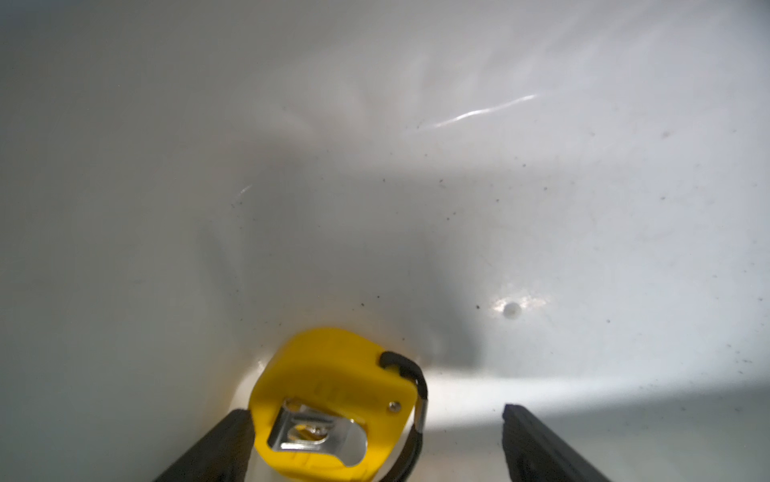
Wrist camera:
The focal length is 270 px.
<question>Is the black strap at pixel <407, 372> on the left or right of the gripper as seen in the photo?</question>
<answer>right</answer>
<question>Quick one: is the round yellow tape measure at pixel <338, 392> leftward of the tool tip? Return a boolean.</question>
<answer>True</answer>
